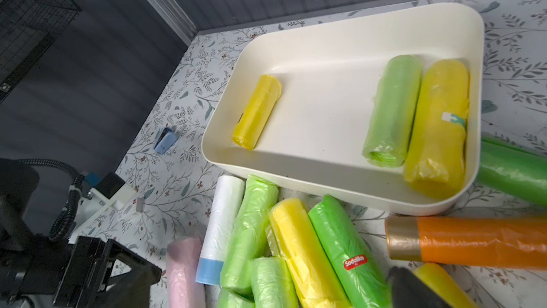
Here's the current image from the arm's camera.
- Should the orange roll at x=546, y=242 go down or up in the frame in order to reach the small yellow roll at x=433, y=169?
= up
- Looking at the picture, is the small yellow roll at x=433, y=169 down or up from the boxed green roll at x=346, y=250? Just say which.
= up
- Moving the boxed green roll at x=346, y=250 horizontally to reach the small yellow roll at x=433, y=169: right or left?
= right
- If the boxed green roll at x=346, y=250 were picked up and set down at the orange roll at x=546, y=242, which way would it have moved across the image: left or right?
= right
- Is 0.06 metres of forward travel too little to carry the fingertips to the point where they line up with the boxed green roll at x=346, y=250? Write 1 for yes and 0 for no.
= 1
